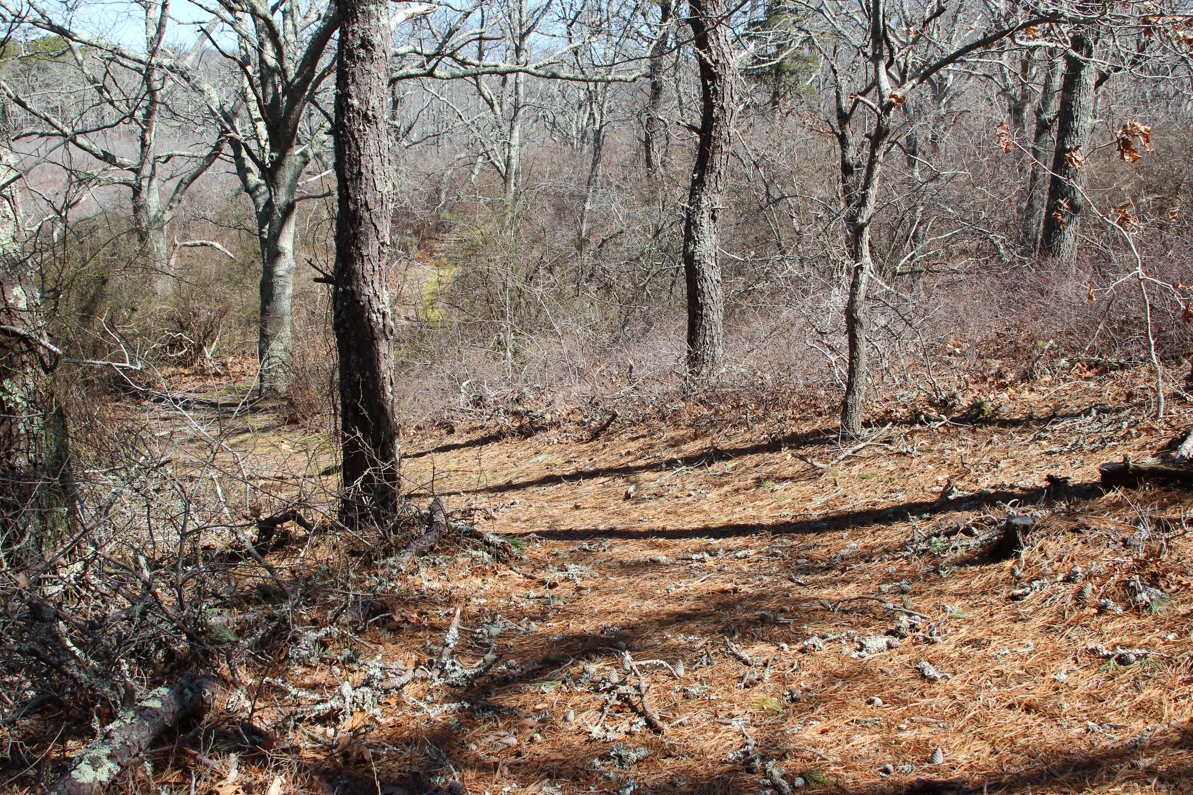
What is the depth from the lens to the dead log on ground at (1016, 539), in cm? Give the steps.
Edges: (1024, 515), (1003, 558)
Actual size across the line of sight ≈ 22.7 cm
Size in the image = √((1024 − 1003)² + (558 − 515)²) = 48 px
Focal length ≈ 780 px
Depth = focal length × actual size ÷ size in the image = 780 × 22.7 ÷ 48 = 368.9 cm
